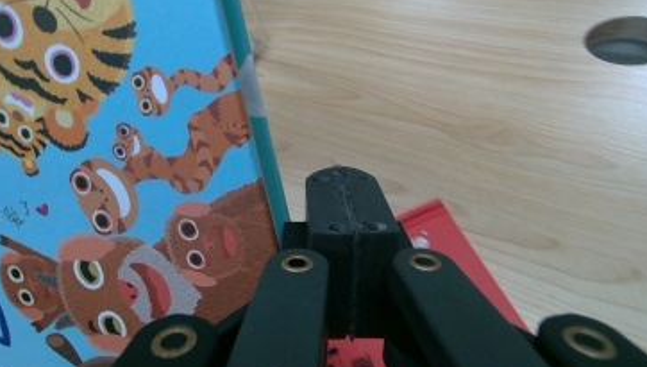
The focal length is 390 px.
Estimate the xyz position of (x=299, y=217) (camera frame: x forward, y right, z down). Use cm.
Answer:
(24.8, -1.6, 2.2)

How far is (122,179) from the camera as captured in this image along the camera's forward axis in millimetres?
90

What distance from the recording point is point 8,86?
0.087m

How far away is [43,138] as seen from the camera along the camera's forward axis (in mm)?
89

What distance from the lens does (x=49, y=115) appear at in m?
0.087

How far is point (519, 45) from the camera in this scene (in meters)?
0.286

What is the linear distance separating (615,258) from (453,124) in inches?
4.53

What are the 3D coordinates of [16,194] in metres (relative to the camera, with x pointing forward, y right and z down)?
(0.092, -0.076, 0.003)

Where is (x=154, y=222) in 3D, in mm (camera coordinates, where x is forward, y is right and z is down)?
(91, -41, 9)

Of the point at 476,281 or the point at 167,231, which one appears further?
the point at 476,281

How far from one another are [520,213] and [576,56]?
0.131 m

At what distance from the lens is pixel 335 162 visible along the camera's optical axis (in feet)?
0.878

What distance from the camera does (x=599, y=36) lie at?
0.272 m

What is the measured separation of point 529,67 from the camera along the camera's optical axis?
0.272 metres

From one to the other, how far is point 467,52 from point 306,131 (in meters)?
0.135

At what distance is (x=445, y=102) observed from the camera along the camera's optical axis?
10.72 inches

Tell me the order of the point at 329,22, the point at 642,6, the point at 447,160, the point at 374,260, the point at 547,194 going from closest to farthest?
1. the point at 374,260
2. the point at 547,194
3. the point at 447,160
4. the point at 642,6
5. the point at 329,22

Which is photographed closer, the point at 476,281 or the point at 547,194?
the point at 476,281

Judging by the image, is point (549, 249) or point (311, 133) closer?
point (549, 249)

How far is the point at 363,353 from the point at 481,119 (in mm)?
165

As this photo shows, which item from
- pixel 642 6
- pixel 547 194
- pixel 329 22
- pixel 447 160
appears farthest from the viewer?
pixel 329 22

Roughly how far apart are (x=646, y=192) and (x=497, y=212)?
0.232 ft

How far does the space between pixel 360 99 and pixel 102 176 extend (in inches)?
9.03
